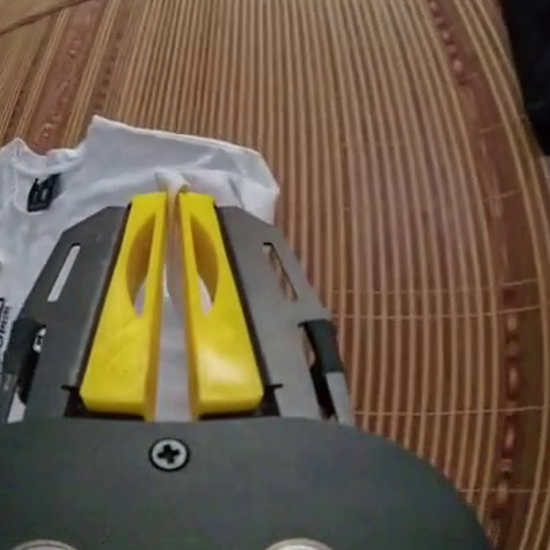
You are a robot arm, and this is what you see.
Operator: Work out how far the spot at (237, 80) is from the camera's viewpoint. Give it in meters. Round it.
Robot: Roughly 0.43 meters
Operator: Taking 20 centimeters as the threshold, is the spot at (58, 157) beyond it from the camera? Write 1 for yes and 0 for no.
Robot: 1
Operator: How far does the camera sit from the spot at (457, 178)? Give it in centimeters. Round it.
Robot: Roughly 35 centimeters
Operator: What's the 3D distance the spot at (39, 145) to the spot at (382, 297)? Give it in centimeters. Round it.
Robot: Roughly 53 centimeters
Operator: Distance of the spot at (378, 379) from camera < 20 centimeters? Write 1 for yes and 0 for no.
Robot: 0
